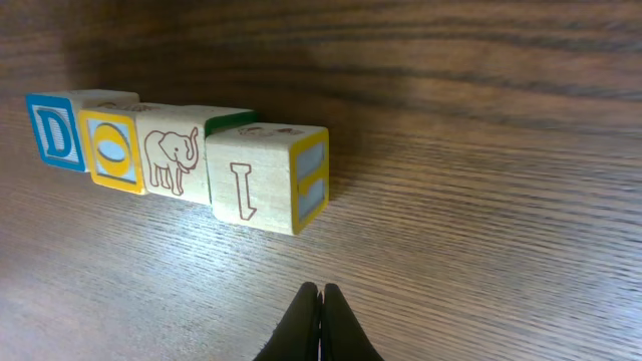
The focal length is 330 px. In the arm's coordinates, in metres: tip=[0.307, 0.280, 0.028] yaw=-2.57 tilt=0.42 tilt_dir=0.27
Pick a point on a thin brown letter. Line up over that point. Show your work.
Thin brown letter: pixel (243, 188)
Going straight down, the gripper lands at: (355, 242)
Gap right in the image ≈ -0.028 m
Gap up in the image ≈ 0.029 m
Image right, in the arm's axes = (cos(yaw), sin(yaw)) = (cos(-2.57), sin(-2.57)) = (-0.841, -0.541)
Image up, in the arm's axes = (-sin(yaw), cos(yaw)) = (0.541, -0.841)
Move = gap right * image right + gap up * image up = -0.028 * (-0.841, -0.541) + 0.029 * (0.541, -0.841) = (0.039, -0.009) m
Target = tip + move = (0.307, 0.280) + (0.039, -0.009) = (0.346, 0.271) m
Distance to move = sqrt(0.039^2 + (-0.009)^2) = 0.040 m
Lined up before the move (within 0.02 m)? 0.040 >= 0.02, so no
